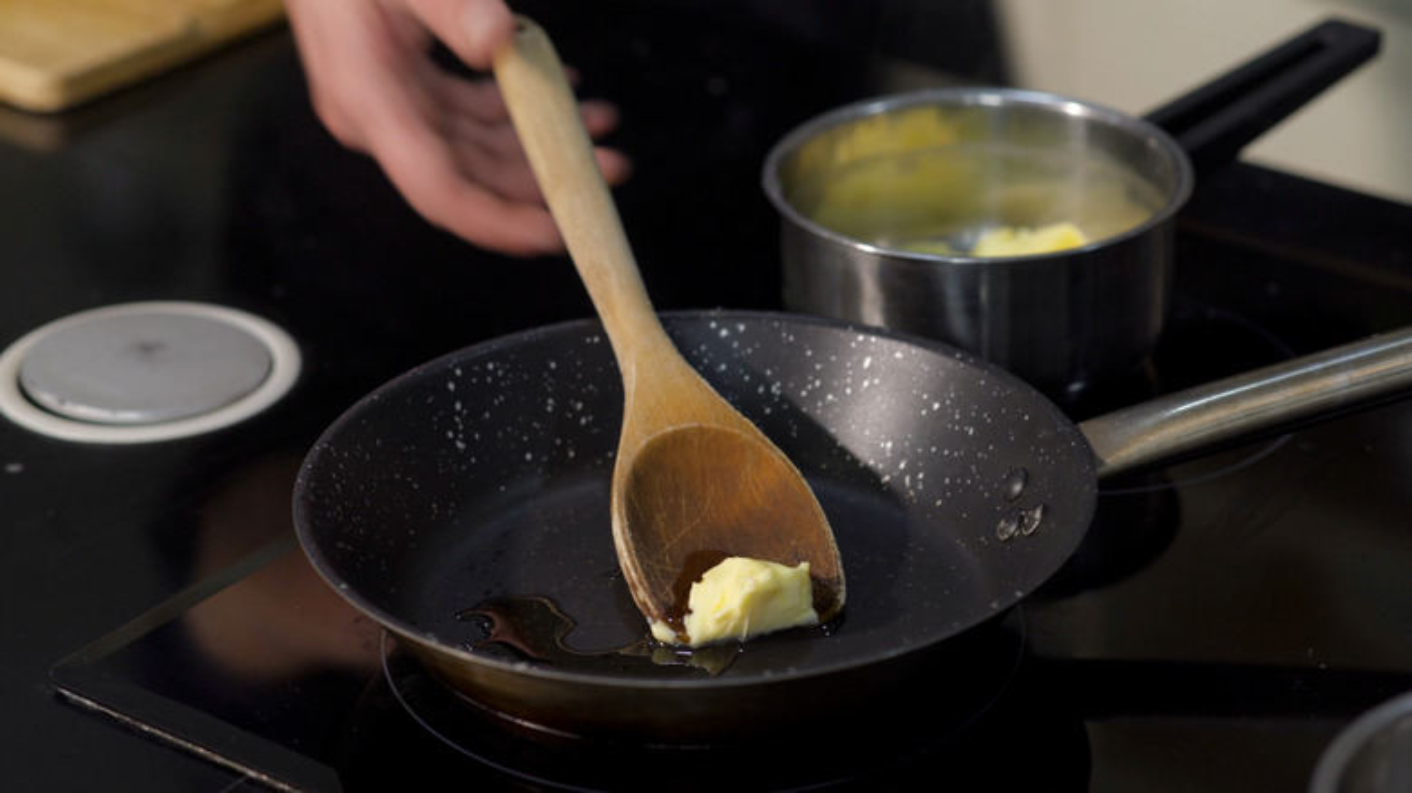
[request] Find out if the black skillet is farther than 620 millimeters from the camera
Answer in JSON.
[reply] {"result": true}
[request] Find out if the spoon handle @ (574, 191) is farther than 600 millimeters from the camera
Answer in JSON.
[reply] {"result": true}
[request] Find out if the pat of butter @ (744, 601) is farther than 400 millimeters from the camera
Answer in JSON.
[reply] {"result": true}
